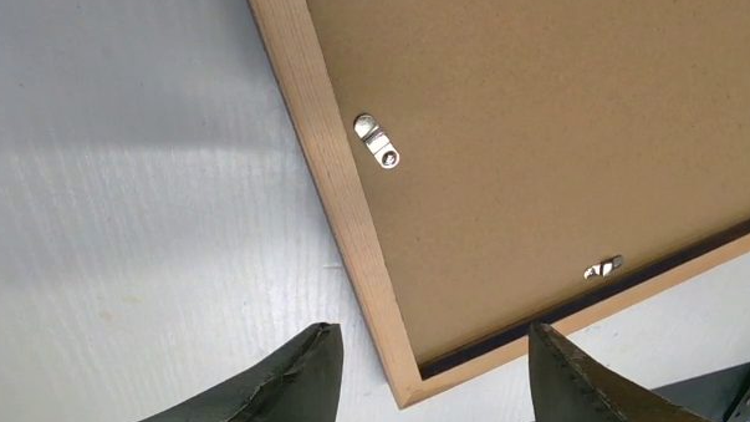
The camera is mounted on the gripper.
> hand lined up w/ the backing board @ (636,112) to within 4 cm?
No
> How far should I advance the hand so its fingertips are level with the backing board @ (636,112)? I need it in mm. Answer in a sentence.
The gripper's remaining advance to be level with the backing board @ (636,112) is 131 mm.
